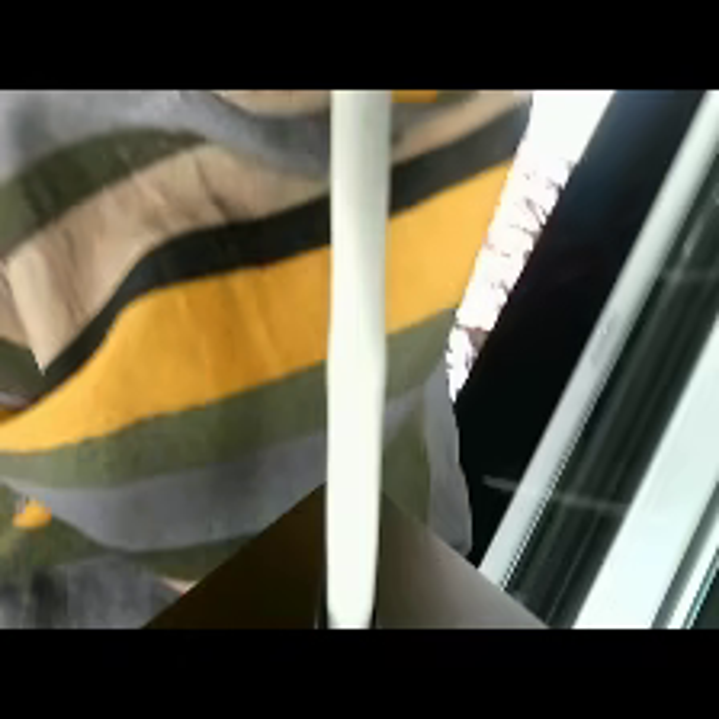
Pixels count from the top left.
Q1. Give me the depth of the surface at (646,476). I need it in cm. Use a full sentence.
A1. Seen from the camera, the surface at (646,476) lies at a depth of 30.2 centimetres.

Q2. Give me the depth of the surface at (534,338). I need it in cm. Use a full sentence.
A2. Seen from the camera, the surface at (534,338) lies at a depth of 29.9 centimetres.

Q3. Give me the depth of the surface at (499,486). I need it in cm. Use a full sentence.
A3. Seen from the camera, the surface at (499,486) lies at a depth of 29.5 centimetres.

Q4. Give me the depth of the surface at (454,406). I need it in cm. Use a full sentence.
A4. Seen from the camera, the surface at (454,406) lies at a depth of 29.5 centimetres.

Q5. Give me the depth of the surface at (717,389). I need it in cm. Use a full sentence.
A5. Seen from the camera, the surface at (717,389) lies at a depth of 30.8 centimetres.

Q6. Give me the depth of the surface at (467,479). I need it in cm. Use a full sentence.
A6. Seen from the camera, the surface at (467,479) lies at a depth of 29.4 centimetres.

